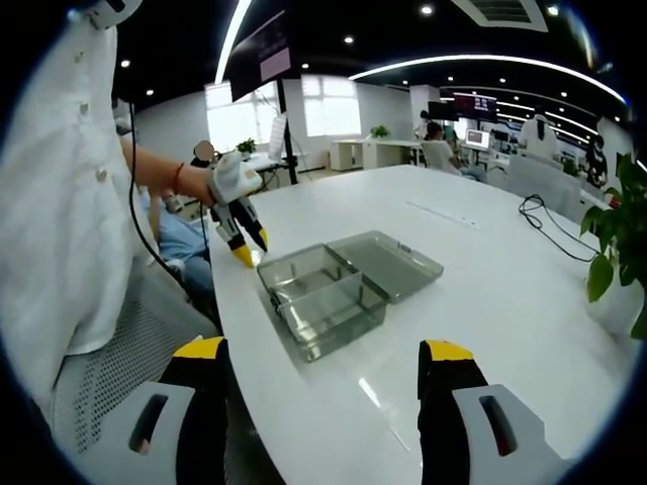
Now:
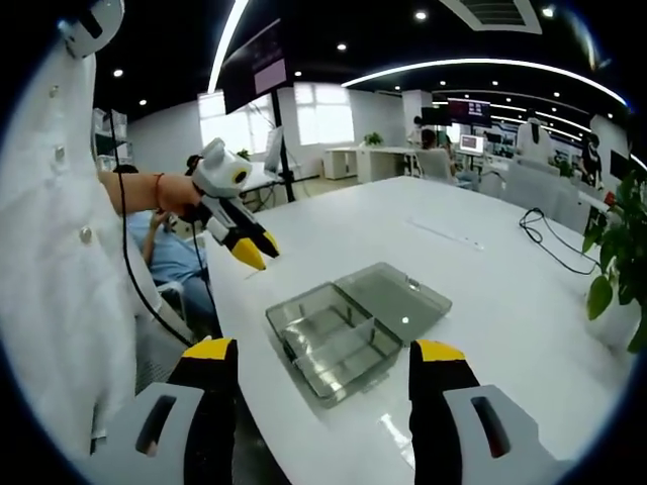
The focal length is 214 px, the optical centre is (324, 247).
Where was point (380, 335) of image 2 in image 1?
[367, 292]
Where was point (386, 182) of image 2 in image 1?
[389, 169]
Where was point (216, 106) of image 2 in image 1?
[223, 97]
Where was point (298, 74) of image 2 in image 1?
[305, 66]
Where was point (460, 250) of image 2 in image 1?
[456, 227]
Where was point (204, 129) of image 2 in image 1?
[211, 119]
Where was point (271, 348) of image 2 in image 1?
[261, 305]
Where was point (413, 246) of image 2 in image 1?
[409, 221]
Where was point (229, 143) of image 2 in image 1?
[236, 133]
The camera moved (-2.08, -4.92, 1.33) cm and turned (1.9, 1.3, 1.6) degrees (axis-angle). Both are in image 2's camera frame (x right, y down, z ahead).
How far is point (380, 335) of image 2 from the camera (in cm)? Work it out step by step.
Match in image 1: (367, 292)
Lens distortion: too large to triangulate
Depth: about 25.3 cm
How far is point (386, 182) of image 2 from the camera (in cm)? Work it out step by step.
Match in image 1: (389, 169)
Lens distortion: too large to triangulate
Depth: about 112.8 cm
